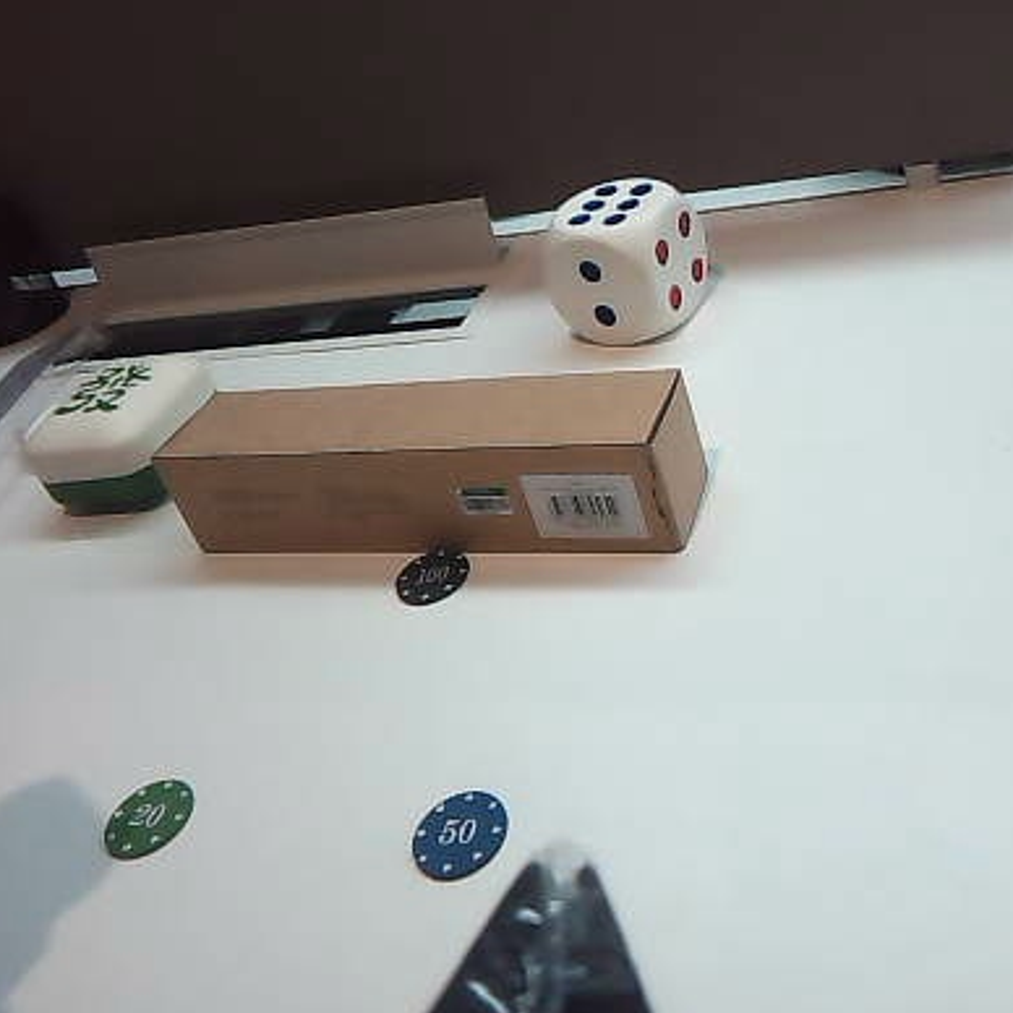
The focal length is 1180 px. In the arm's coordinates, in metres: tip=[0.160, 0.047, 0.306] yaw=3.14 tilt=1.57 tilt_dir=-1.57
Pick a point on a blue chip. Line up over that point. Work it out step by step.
Blue chip: at (460, 836)
Where the gripper would land: below the picture
Offset right in the picture: about -0.151 m
Offset up in the picture: about 0.250 m
Picture right, in the arm's axes = (cos(yaw), sin(yaw)) = (cos(3.14), sin(3.14)) = (-1.000, 0.002)
Picture up, in the arm's axes = (-sin(yaw), cos(yaw)) = (-0.002, -1.000)
Move = offset right * picture right + offset up * picture up = -0.151 * (-1.000, 0.002) + 0.250 * (-0.002, -1.000) = (0.150, -0.250) m
Goal = tip + move = (0.160, 0.047) + (0.150, -0.250) = (0.310, -0.203) m
Distance to move = sqrt(0.150^2 + (-0.250)^2) = 0.292 m
Already lined up (within 0.02 m)? 0.292 >= 0.02, so no
